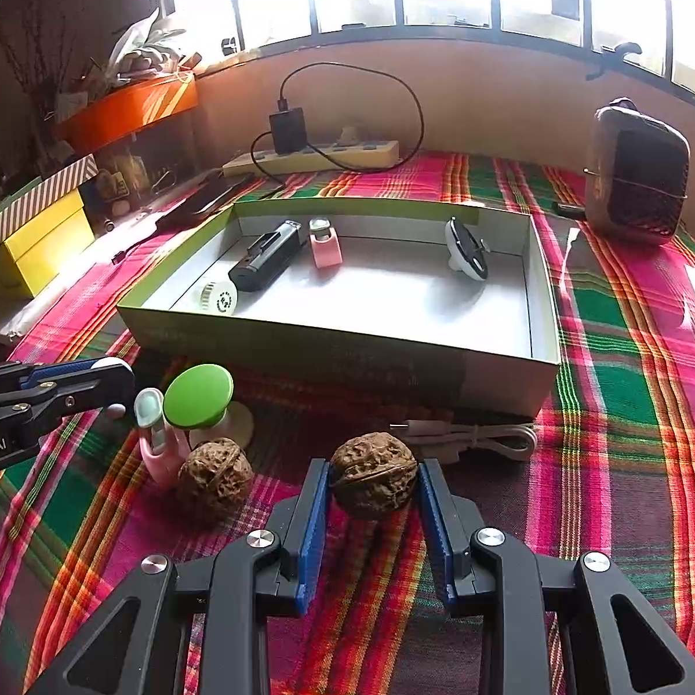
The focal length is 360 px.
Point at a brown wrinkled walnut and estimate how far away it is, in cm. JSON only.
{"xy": [374, 472], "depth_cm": 10.7}
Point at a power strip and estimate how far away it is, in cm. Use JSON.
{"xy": [371, 155], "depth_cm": 39.2}
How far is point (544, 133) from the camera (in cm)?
39.2
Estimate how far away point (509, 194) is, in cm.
33.5
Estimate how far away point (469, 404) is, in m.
0.15
